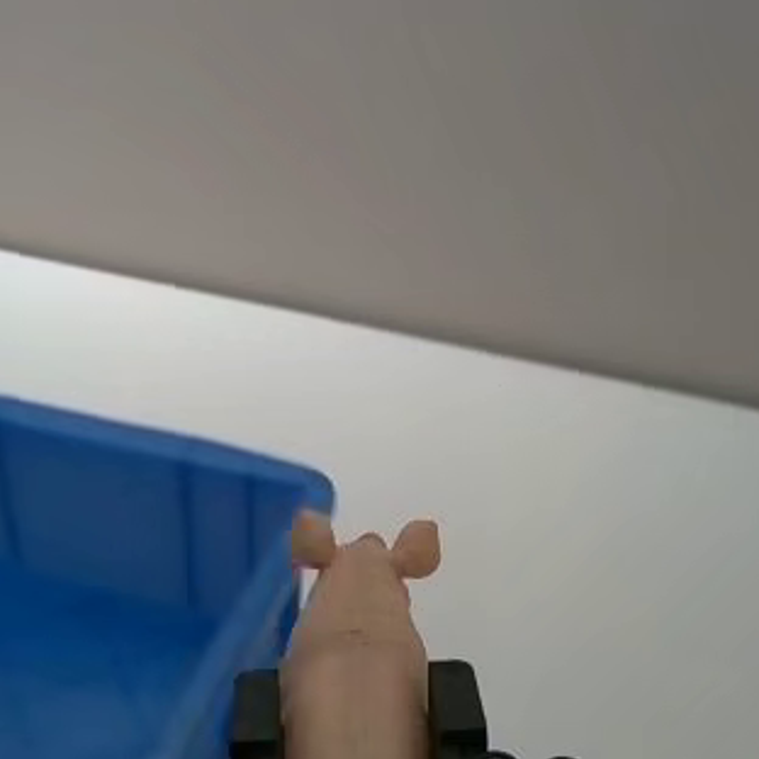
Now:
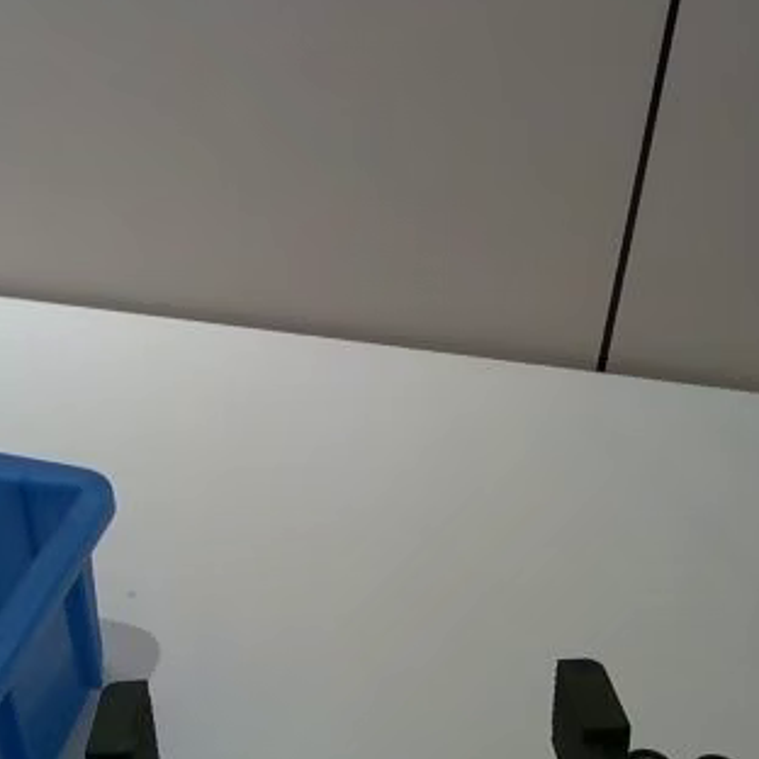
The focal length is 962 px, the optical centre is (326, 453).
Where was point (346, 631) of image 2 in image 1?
[528, 646]
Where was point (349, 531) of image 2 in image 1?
[529, 549]
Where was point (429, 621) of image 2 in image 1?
[609, 645]
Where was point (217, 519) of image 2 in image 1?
[402, 525]
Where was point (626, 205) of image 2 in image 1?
out of view
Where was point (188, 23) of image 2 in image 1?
[405, 45]
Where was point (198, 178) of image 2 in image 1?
[396, 194]
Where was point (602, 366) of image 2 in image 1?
out of view
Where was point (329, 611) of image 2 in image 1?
[511, 625]
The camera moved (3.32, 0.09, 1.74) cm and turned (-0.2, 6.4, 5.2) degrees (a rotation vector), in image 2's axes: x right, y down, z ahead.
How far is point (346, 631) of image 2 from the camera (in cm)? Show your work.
Match in image 1: (528, 646)
Lens distortion: small
Corrected for the turn = (528, 646) rotated by (0.2, -6.4, -5.2) degrees = (434, 625)
Disparity in x = 434 - 346 = 88 px
Pixels from centre = 434 - 326 = 108 px
Depth = (focal length · move right - pixels from centre · move ahead) / disparity = (962 · 3.32 - 108 · 1.74) / 88 = (3193.84 - 187.92) / 88 = 3005.92 / 88 = 34.2 cm
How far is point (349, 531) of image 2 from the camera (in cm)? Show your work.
Match in image 1: (529, 549)
Lens distortion: small
Corrected for the turn = (529, 549) rotated by (0.2, -6.4, -5.2) degrees = (427, 530)
Disparity in x = 427 - 349 = 78 px
Pixels from centre = 427 - 326 = 101 px
Depth = (focal length · move right - pixels from centre · move ahead) / disparity = (962 · 3.32 - 101 · 1.74) / 78 = (3193.84 - 175.74) / 78 = 3018.1 / 78 = 38.7 cm
